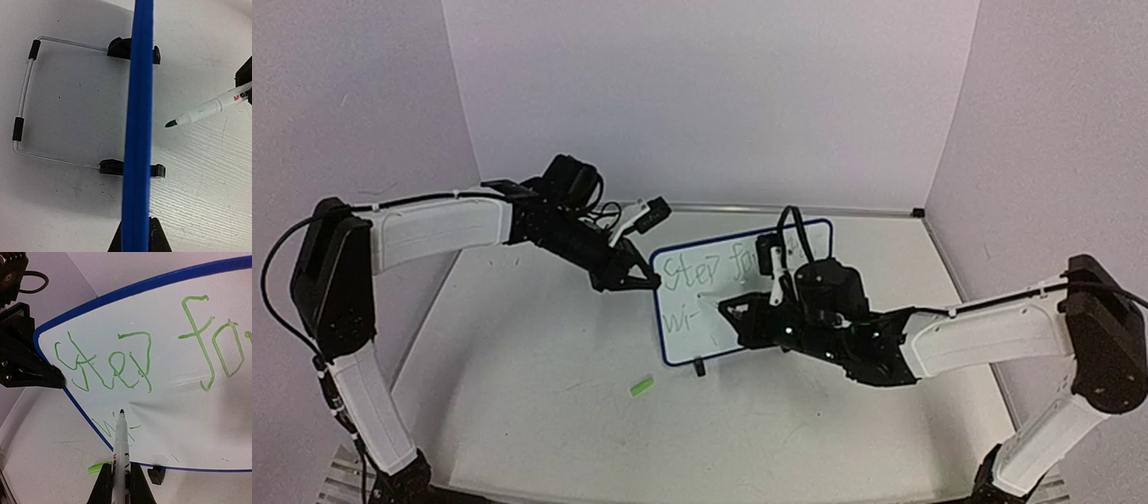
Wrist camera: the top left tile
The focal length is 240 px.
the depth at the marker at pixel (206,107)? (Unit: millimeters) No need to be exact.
About 133 millimetres
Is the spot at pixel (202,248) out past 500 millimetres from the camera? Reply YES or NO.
NO
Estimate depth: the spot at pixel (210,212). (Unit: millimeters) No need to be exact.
About 272 millimetres
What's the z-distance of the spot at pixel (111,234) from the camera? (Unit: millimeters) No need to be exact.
About 245 millimetres
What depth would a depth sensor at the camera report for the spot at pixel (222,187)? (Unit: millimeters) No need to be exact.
About 286 millimetres
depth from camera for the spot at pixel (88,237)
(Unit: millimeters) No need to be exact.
About 240 millimetres
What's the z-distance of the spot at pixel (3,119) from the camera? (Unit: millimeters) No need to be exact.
About 261 millimetres
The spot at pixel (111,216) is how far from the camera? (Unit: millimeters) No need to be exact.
About 252 millimetres
